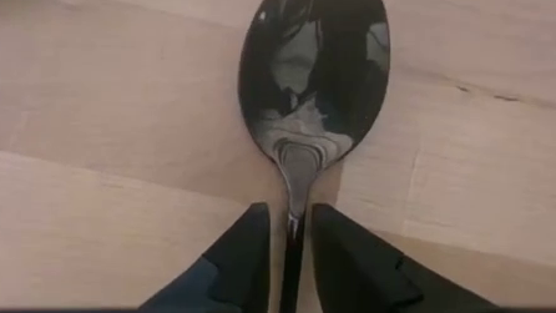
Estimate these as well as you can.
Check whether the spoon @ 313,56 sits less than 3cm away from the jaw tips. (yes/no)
No

